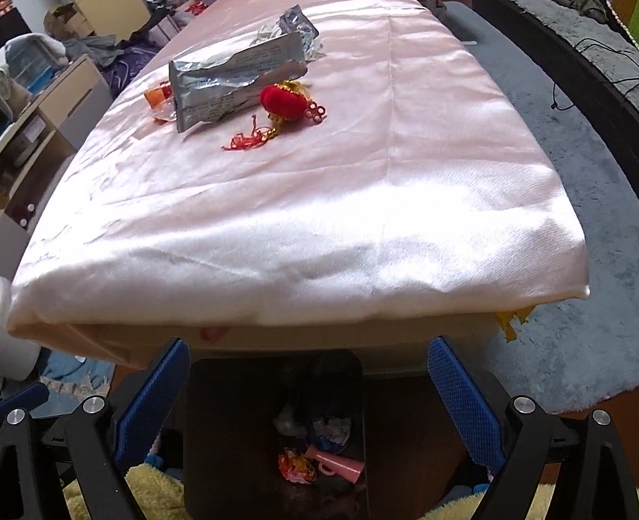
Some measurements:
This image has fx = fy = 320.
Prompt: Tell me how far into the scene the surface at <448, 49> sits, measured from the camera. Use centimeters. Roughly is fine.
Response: ~24 cm

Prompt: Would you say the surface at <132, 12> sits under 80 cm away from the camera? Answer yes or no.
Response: no

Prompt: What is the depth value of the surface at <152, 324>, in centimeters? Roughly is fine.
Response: ~19 cm

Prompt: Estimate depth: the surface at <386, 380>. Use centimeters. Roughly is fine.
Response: ~48 cm

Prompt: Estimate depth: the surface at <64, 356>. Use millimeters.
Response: ~660 mm

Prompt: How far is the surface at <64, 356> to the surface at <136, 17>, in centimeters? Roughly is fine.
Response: ~218 cm

